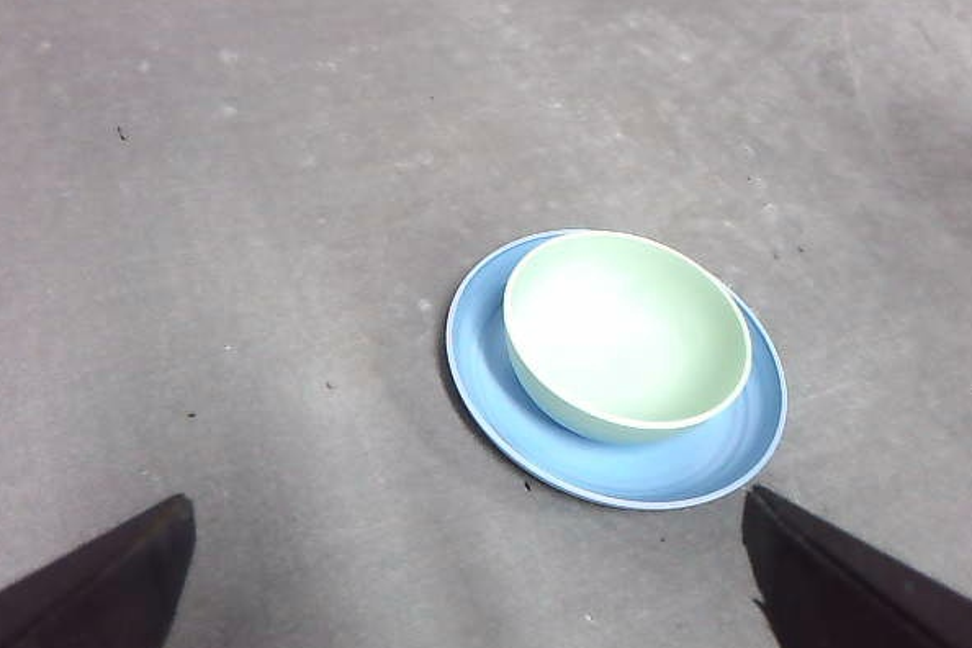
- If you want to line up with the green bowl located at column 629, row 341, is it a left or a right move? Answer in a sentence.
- For alignment with the green bowl located at column 629, row 341, the direction of travel is right.
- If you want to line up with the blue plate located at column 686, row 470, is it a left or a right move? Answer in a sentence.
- For alignment with the blue plate located at column 686, row 470, the direction of travel is right.
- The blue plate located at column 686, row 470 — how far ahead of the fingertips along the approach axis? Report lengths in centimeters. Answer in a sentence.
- To be level with the blue plate located at column 686, row 470, the gripper must still advance 25.0 cm.
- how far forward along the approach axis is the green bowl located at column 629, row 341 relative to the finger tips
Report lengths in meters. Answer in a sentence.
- The green bowl located at column 629, row 341 lies ahead of the gripper tips, along the gripper axis, by 0.324 m.
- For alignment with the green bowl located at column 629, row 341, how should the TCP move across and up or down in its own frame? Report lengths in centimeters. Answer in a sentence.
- The in-plane displacement from the gripper axis to the green bowl located at column 629, row 341 amounts to 9.6 cm right and 9.5 cm down.
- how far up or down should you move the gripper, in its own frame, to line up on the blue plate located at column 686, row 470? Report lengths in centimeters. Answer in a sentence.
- For the arm to point straight at the blue plate located at column 686, row 470, its up/down shift in the end effector's frame is 14.2 cm down.
